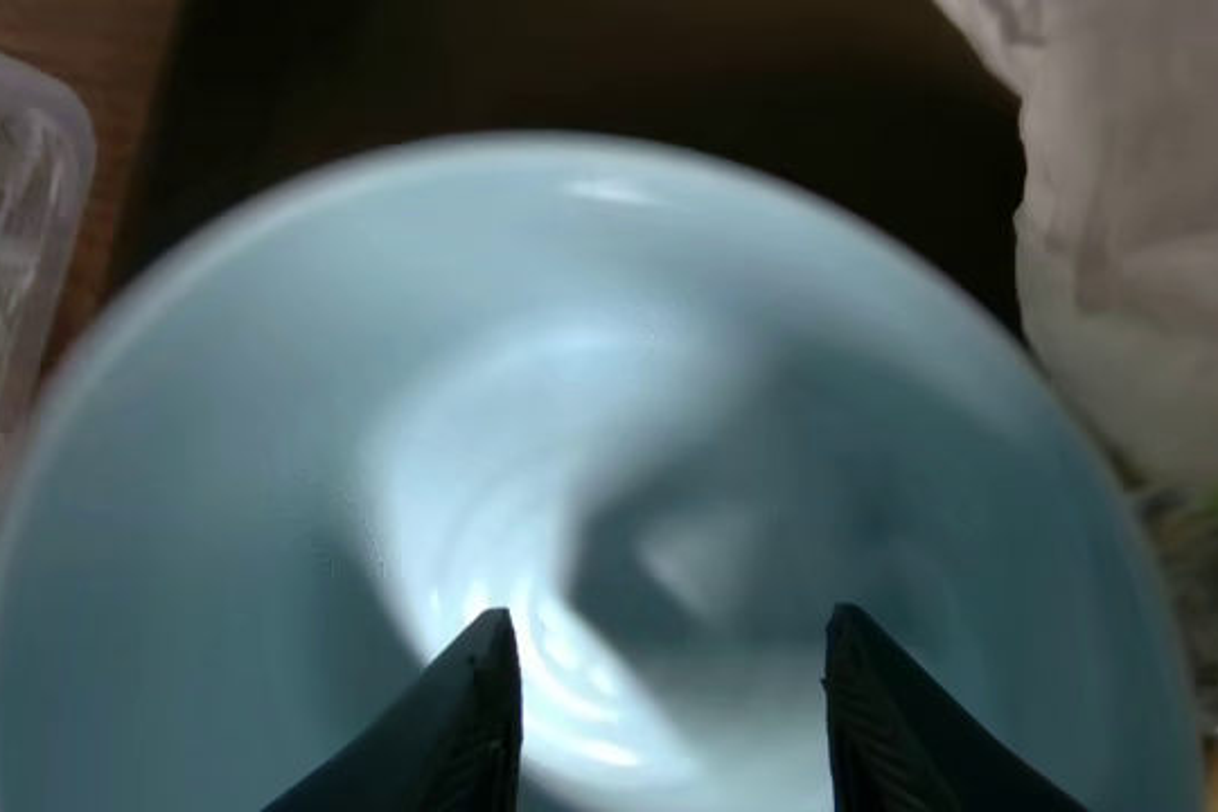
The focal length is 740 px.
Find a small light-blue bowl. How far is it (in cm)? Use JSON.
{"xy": [537, 375], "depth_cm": 13.2}
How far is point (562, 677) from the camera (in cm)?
12.7
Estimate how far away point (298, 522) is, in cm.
13.3
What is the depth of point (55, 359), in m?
0.172
